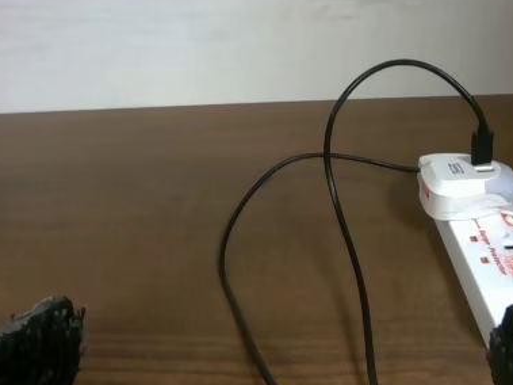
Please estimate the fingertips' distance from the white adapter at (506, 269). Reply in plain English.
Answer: The white adapter at (506, 269) lies roughly 251 mm from the fingertips.
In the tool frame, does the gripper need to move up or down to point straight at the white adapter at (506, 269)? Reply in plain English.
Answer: For pointing at the white adapter at (506, 269), the required vertical shift in the end effector's frame is down.
